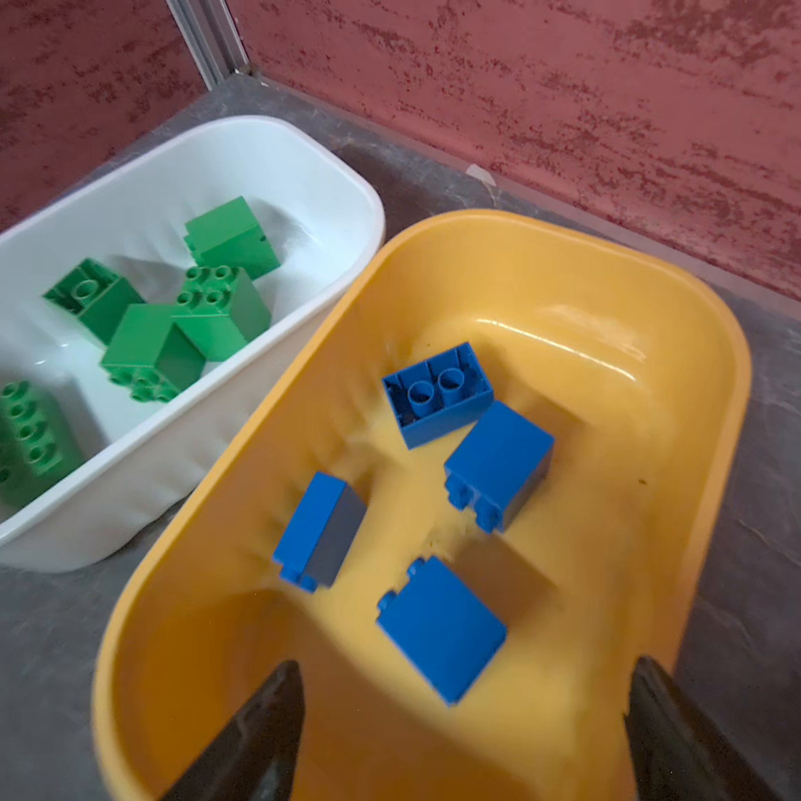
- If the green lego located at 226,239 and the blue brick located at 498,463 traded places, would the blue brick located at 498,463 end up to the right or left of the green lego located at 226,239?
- Left
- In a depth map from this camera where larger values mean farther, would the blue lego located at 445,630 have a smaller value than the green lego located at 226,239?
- Yes
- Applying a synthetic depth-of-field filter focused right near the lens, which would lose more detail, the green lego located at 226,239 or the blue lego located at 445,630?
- The green lego
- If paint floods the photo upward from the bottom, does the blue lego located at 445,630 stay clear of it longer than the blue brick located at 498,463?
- No
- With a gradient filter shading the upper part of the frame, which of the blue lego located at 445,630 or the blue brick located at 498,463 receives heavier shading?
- The blue brick
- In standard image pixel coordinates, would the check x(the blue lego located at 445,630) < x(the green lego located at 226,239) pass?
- No
